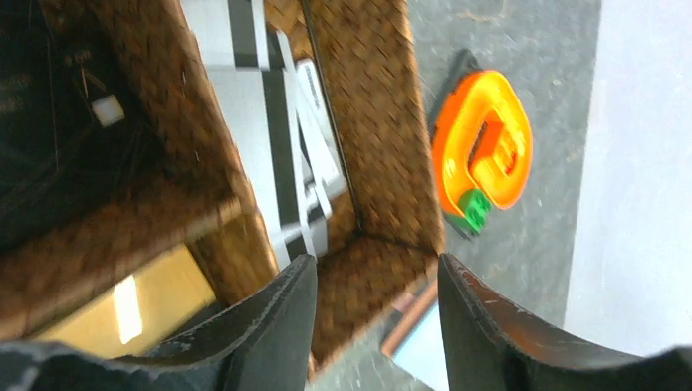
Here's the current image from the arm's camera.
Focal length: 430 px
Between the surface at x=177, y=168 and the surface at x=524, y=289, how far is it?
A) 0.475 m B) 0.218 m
A
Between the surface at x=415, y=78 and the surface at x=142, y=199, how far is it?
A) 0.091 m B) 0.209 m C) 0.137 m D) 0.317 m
C
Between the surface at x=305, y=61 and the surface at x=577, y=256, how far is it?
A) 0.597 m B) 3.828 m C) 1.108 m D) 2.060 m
A
